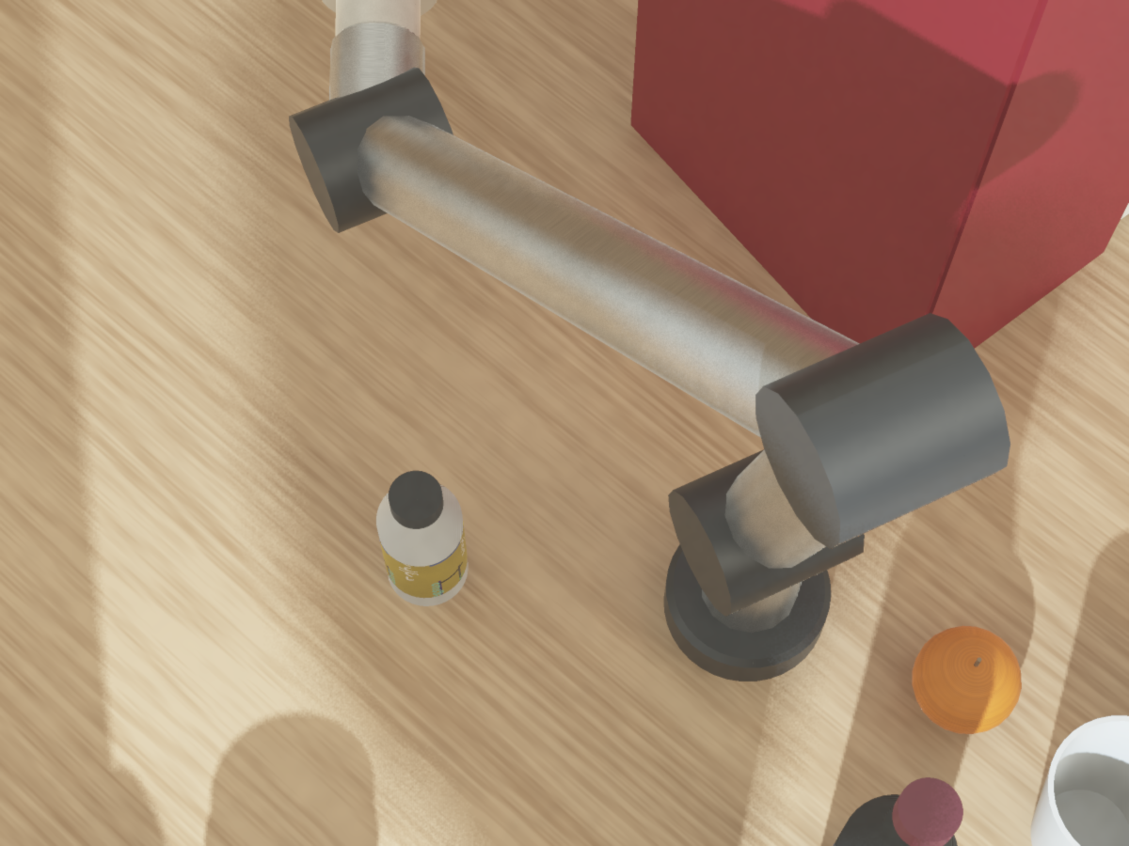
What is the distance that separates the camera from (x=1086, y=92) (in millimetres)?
1014

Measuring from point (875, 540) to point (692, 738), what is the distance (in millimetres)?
168

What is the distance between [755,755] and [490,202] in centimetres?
36.4

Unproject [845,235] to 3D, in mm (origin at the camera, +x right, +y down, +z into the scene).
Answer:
(164, -110, 1171)

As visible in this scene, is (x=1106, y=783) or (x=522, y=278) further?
(x=1106, y=783)

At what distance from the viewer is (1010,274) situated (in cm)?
119.3

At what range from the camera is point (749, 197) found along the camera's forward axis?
1253 mm

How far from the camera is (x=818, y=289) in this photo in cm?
124.7

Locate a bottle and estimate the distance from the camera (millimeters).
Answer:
(422, 540), 1120 millimeters

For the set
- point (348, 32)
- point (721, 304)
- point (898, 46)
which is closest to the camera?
point (721, 304)

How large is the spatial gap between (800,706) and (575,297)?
0.333m

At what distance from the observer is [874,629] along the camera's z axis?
1197mm

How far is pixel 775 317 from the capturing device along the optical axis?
88.3 cm

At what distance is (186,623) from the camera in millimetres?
1198

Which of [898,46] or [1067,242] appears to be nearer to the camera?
[898,46]

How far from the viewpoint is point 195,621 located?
1198mm

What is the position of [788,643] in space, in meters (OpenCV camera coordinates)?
(0.130, 0.127, 1.157)

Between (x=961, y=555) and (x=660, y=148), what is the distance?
0.334 meters
